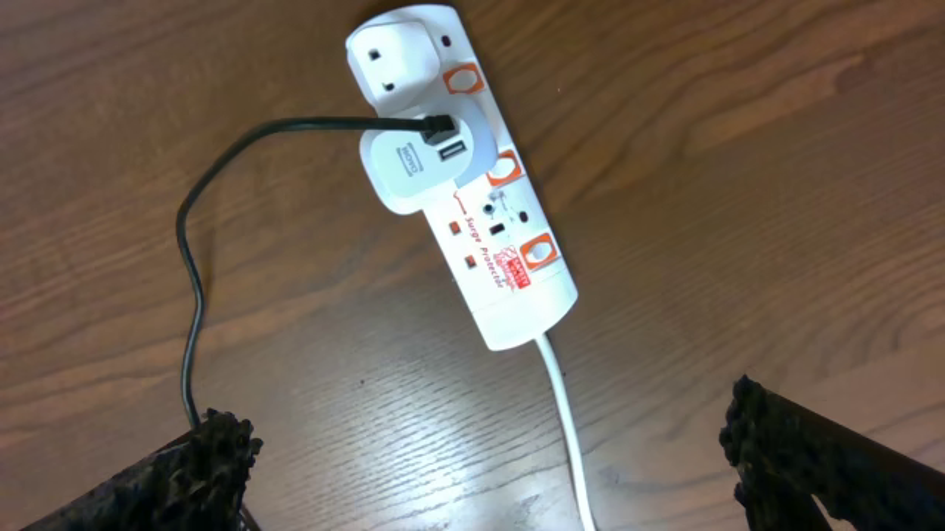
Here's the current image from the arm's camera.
1. What is the distance between the camera and the white adapter located at (461, 182)?
About 25.2 cm.
2. My fingers vs the white adapter located at (461, 182): how far apart, left to right?
Left by 0.5 cm.
3. How big a vertical shift, in the tool frame, aims the gripper at the white adapter located at (461, 182)?
Up by 0.5 cm.
